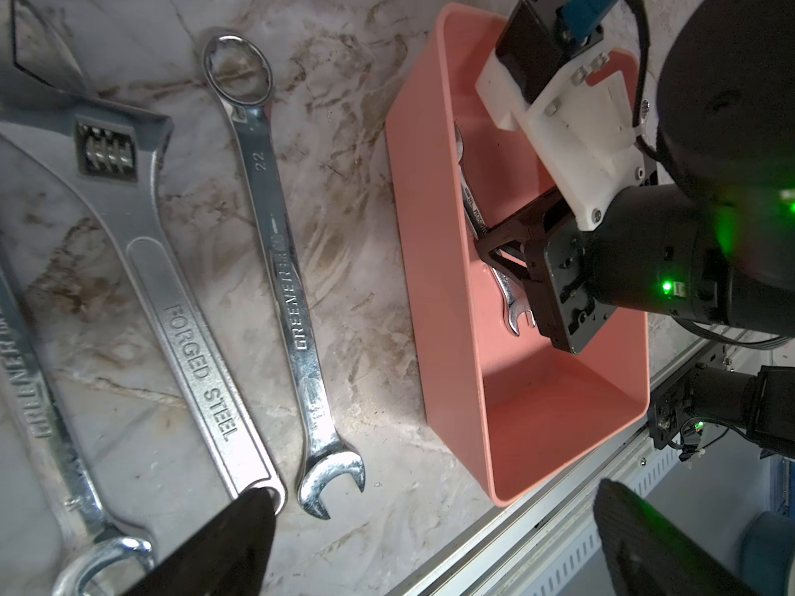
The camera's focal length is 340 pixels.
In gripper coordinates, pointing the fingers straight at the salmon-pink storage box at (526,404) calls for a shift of 7.5 centimetres right and 10.3 centimetres down.
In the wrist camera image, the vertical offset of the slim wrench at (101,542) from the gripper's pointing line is 8.0 centimetres down.
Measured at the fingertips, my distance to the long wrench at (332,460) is 14.1 centimetres.
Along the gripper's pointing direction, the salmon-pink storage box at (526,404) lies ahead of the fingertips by 15.3 centimetres.
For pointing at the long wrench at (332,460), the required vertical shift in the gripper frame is down.
